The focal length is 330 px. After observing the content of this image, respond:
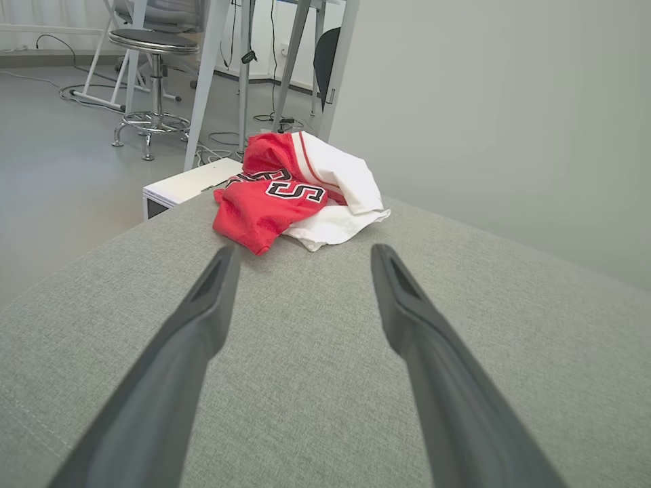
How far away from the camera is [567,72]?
57.4 centimetres

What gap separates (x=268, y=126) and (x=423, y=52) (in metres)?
1.467

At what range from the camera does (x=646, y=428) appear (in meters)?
0.264

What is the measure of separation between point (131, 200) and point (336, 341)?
1.061m

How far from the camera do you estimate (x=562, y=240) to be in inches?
27.30

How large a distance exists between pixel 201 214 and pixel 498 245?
396 mm

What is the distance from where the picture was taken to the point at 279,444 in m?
0.209

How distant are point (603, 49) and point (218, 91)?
8.381 ft

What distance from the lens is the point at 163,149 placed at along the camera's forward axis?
1.444 metres

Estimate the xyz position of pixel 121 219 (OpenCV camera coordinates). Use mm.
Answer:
(-639, -78, 971)

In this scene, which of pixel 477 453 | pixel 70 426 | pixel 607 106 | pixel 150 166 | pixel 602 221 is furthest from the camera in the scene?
pixel 150 166

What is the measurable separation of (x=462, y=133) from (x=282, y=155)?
1.480 feet

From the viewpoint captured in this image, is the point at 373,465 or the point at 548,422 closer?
the point at 373,465

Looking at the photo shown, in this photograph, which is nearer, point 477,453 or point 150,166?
point 477,453

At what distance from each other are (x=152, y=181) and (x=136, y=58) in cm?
76.5

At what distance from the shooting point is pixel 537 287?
394 millimetres

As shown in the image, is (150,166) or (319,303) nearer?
(319,303)

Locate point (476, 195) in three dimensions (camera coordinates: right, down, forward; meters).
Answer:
(0.319, -0.104, 0.729)

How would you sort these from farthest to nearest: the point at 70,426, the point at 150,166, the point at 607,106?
the point at 150,166
the point at 607,106
the point at 70,426

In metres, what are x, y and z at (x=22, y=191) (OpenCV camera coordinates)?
(-1.012, -0.175, 0.981)

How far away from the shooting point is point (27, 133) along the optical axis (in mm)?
1331

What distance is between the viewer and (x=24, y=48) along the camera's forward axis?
207.7 centimetres

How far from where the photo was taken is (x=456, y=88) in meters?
0.657
